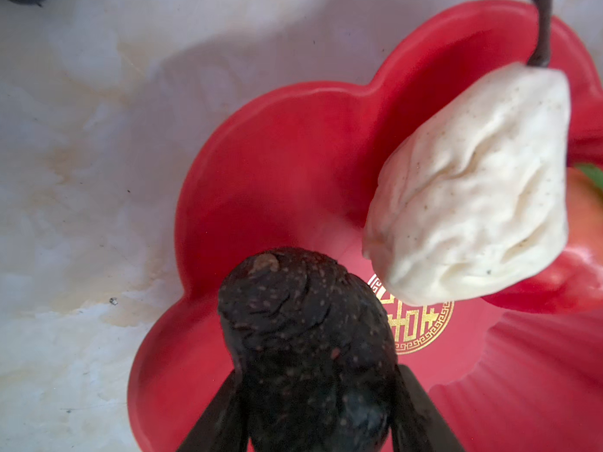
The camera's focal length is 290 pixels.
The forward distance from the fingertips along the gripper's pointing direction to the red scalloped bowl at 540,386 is 52 millimeters.
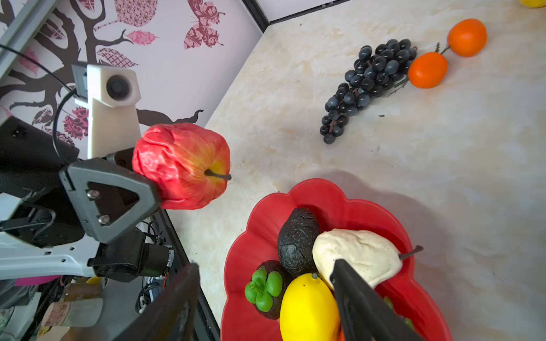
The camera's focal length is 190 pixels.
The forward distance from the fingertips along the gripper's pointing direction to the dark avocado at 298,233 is 119 millimeters.
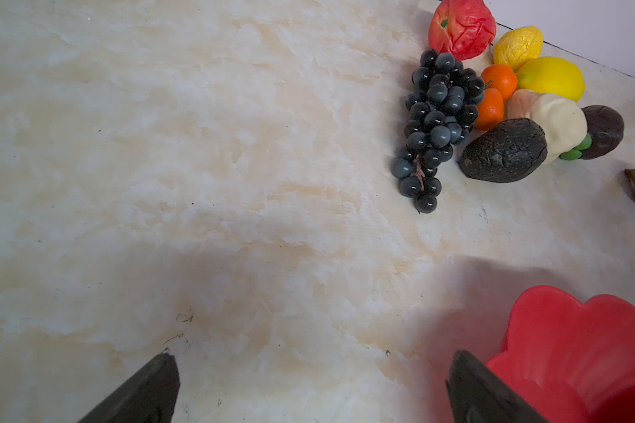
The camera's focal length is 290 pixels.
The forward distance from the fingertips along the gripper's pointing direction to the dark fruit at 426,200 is 170 millimeters.
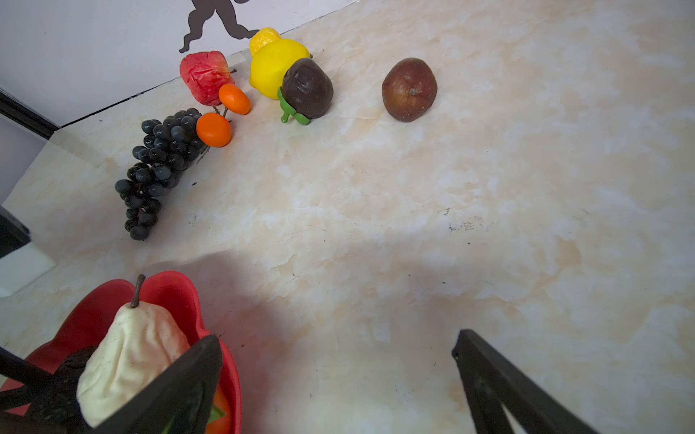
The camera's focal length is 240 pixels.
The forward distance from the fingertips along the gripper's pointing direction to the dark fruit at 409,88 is 188 millimeters.
